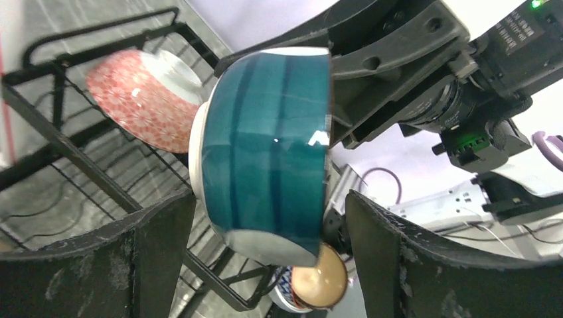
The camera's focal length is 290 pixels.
Judging from the image, the teal bowl at x=261, y=136 is about 9.0 cm long.
In this photo, of the dish rack at x=96, y=173 and the teal bowl at x=261, y=136, the more distant one is the dish rack.
